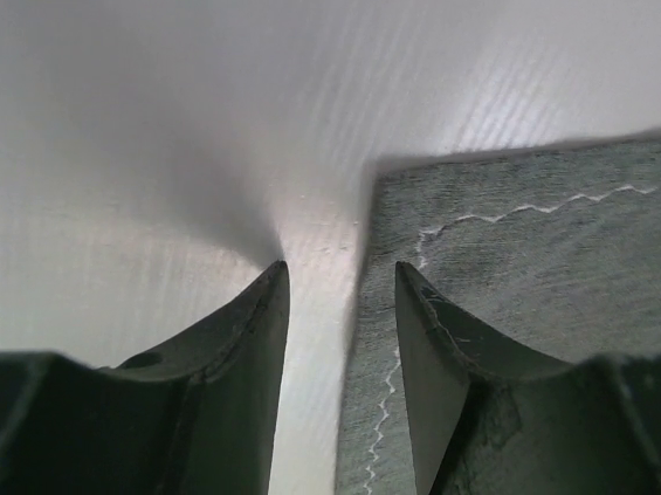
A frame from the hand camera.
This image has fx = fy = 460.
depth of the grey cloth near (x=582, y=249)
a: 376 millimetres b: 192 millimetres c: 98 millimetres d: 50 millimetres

b

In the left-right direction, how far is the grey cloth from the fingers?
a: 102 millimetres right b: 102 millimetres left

a

